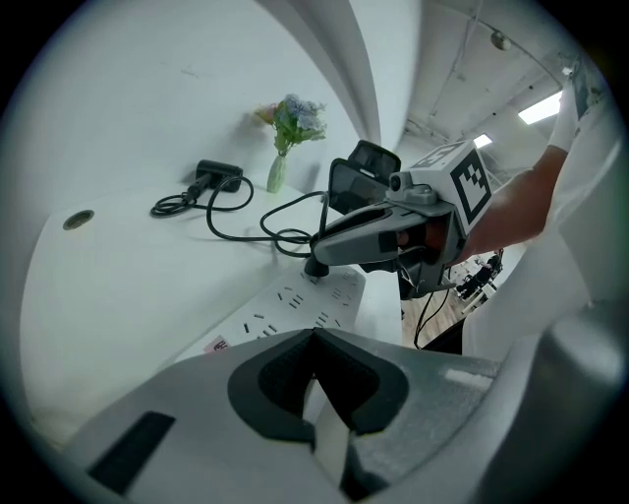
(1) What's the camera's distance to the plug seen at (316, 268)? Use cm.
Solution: Looking through the camera, the plug seen at (316, 268) is about 15.9 cm away.
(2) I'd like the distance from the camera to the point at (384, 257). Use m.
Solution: From the lens, the point at (384, 257) is about 0.127 m away.
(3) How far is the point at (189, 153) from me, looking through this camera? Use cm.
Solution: Measured from the camera, the point at (189, 153) is 28.6 cm away.
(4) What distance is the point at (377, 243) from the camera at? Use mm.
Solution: The point at (377, 243) sits 123 mm from the camera.
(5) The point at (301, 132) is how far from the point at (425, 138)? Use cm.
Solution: distance from the point at (425, 138) to the point at (301, 132) is roughly 559.8 cm
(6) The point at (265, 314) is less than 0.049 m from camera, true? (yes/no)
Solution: no
